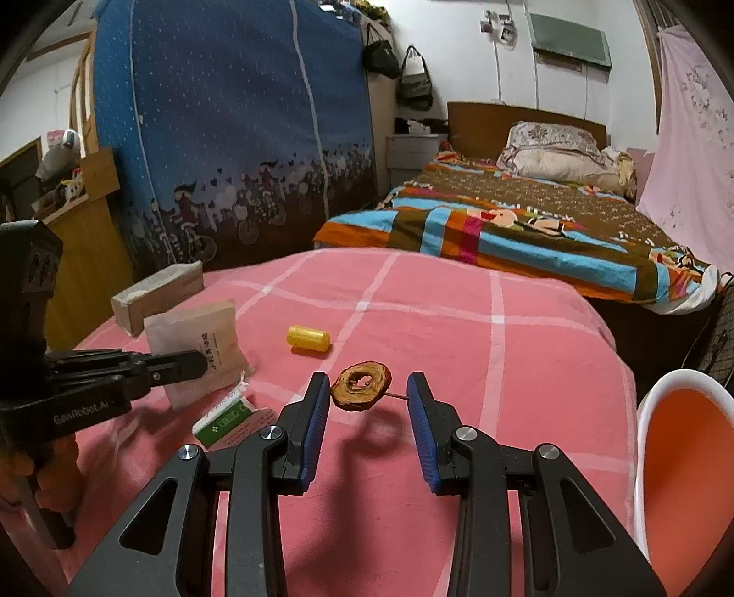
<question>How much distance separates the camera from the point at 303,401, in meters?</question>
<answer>0.10</answer>
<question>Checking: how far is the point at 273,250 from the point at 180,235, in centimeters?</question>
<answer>39</answer>
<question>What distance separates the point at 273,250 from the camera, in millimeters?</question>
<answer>1026</answer>
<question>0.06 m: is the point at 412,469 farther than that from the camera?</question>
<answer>Yes</answer>
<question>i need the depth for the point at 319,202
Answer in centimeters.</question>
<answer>122</answer>
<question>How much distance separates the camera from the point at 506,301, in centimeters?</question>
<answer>20</answer>
